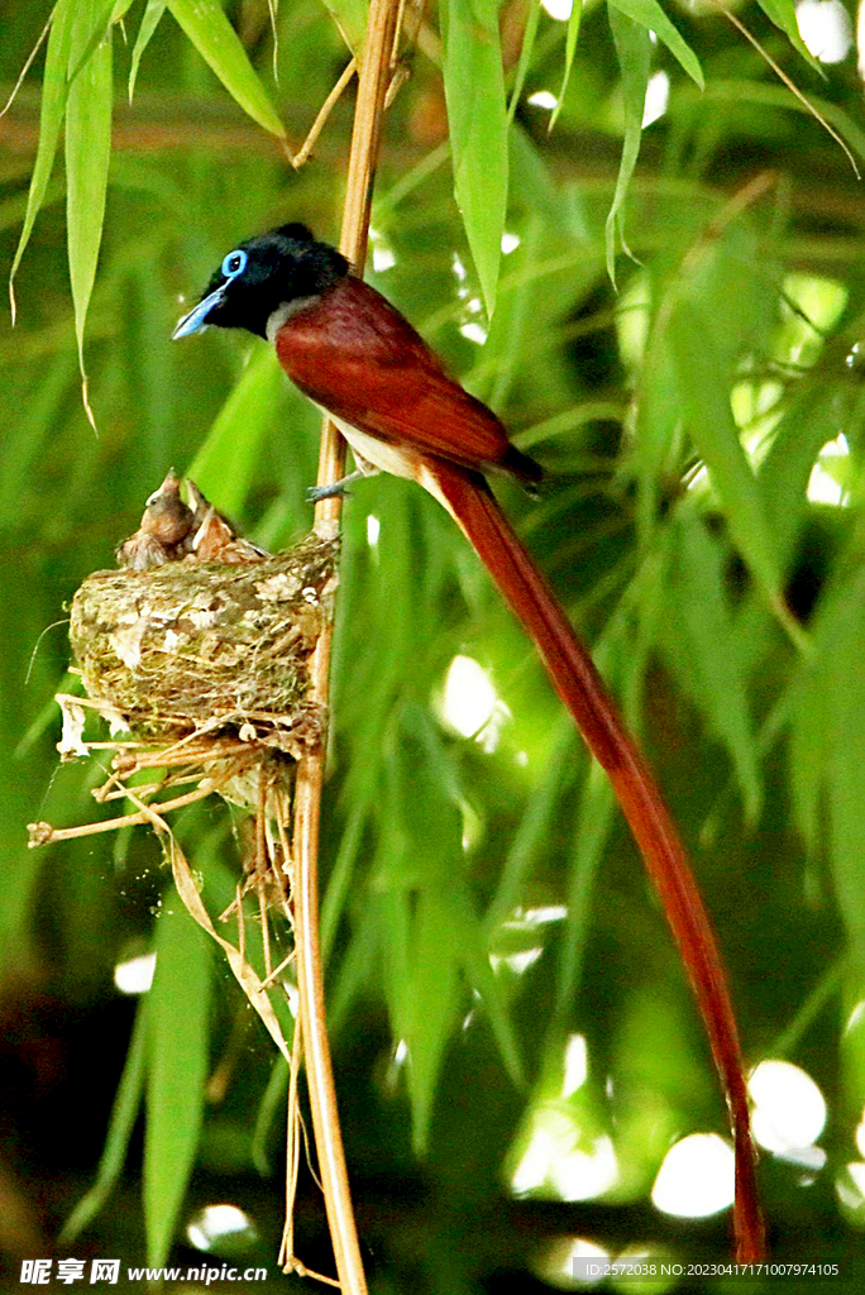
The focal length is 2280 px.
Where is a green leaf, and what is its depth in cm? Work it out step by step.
Position in the image: (175, 1071)
Endpoints: (162, 1262), (175, 896)
Apparent size = √((175 − 162)² + (1262 − 896)²) = 366 px
Actual size ≈ 12.5 cm
Depth = focal length × actual size ÷ apparent size = 2280 × 12.5 ÷ 366 = 77.9 cm
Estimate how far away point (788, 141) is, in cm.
87.9
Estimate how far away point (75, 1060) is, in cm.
83.9
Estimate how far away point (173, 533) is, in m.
0.725
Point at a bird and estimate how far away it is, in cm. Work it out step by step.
Position in the image: (460, 464)
Endpoints: (288, 230), (763, 1248)
Apparent size = √((763 − 288)² + (1248 − 230)²) = 1123 px
Actual size ≈ 31.8 cm
Depth = focal length × actual size ÷ apparent size = 2280 × 31.8 ÷ 1123 = 64.6 cm
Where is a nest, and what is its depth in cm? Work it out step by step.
Position in the image: (205, 635)
Endpoints: (70, 630), (316, 640)
Apparent size = √((316 − 70)² + (640 − 630)²) = 246 px
Actual size ≈ 7.3 cm
Depth = focal length × actual size ÷ apparent size = 2280 × 7.3 ÷ 246 = 67.7 cm
